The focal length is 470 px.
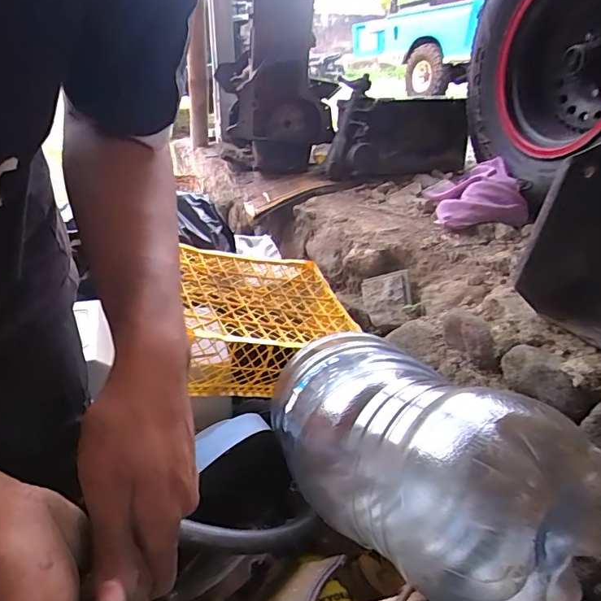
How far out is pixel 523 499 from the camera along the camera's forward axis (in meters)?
0.419

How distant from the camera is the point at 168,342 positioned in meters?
0.288

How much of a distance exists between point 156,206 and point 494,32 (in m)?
1.115

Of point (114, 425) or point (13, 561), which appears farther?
point (114, 425)

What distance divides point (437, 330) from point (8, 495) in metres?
0.786

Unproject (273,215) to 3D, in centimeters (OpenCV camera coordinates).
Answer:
(-8.7, -26.6, 151.1)

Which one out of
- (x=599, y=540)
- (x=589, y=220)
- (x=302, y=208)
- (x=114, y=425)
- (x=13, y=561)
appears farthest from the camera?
(x=302, y=208)

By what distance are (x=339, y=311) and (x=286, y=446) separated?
40.1 cm

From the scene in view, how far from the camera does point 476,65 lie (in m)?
1.269

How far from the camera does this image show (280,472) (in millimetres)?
846

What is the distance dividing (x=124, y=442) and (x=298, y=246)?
1.187 m

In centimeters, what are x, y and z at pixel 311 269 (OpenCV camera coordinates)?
(2.5, -7.1, 111.9)

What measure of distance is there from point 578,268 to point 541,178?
34.1 cm

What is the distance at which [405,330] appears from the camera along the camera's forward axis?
0.955m

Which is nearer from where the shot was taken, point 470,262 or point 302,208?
point 470,262

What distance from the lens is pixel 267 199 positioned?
1.479 meters

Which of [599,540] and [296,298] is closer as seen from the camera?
[599,540]

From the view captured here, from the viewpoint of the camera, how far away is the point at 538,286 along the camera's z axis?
3.260 ft

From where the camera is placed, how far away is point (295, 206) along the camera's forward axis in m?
1.420

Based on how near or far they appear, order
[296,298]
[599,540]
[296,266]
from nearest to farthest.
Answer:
1. [599,540]
2. [296,298]
3. [296,266]

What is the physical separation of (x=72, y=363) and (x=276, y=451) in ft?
1.605

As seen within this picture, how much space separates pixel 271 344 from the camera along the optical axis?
31.47 inches

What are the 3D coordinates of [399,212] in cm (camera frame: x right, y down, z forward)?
(26.1, -23.1, 129.4)
